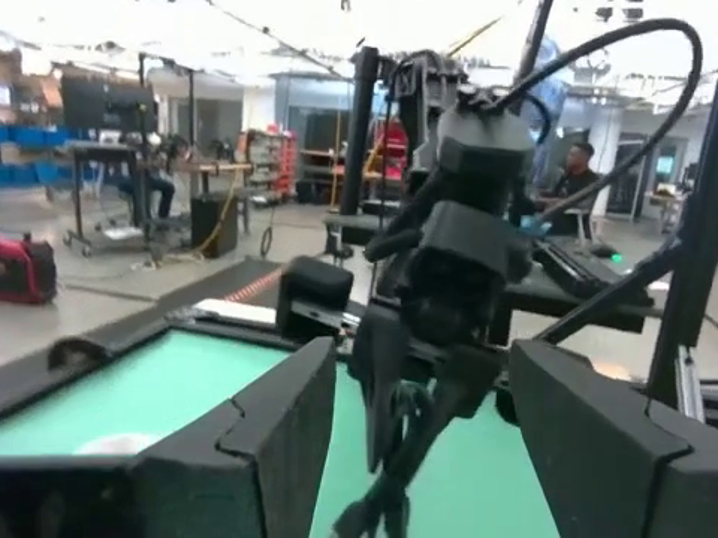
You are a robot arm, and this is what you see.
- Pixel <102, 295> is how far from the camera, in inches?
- It's 147.0 in away.
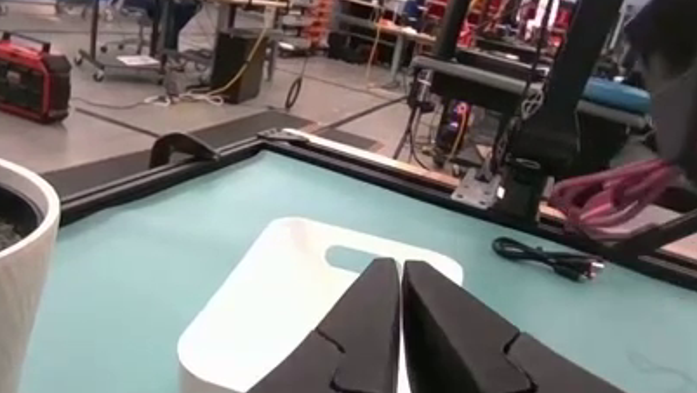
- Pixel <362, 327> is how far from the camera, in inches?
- It's 3.0 in away.
